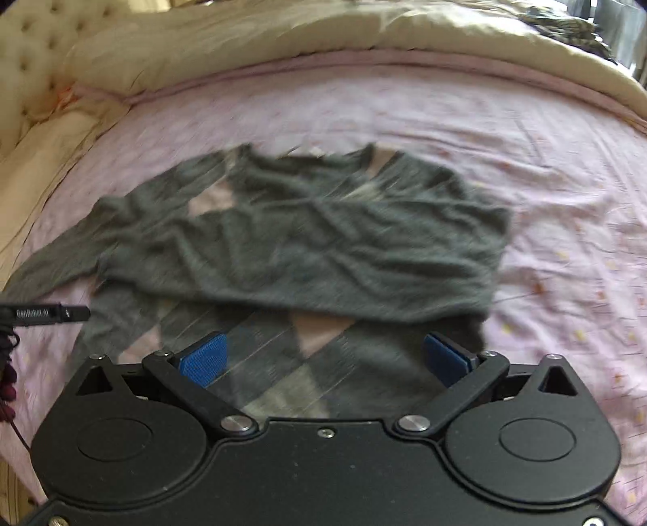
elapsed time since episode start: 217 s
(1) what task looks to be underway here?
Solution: It looks like a grey sweater is being folded on a bed.
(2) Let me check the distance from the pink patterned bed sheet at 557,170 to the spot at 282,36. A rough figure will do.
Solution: 559 millimetres
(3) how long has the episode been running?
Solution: It has been running for 217 s.
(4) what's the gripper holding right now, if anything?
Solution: nothing, jaws are open
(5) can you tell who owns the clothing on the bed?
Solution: No, the photo doesn't show who owns it.
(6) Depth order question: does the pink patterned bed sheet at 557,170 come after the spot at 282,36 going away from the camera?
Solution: no
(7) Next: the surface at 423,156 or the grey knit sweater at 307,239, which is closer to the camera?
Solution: The grey knit sweater at 307,239 is nearer.
